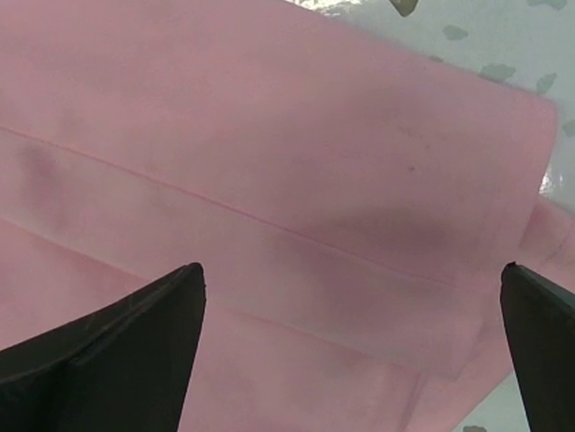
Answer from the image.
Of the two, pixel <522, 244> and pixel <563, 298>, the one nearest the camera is pixel <563, 298>.
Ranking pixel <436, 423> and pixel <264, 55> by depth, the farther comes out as pixel <436, 423>.
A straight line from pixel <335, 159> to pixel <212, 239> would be 5.3 cm long.
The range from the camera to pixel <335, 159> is 19.2 cm.
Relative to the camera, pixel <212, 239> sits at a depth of 19.9 cm.
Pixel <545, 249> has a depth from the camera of 19.5 cm.
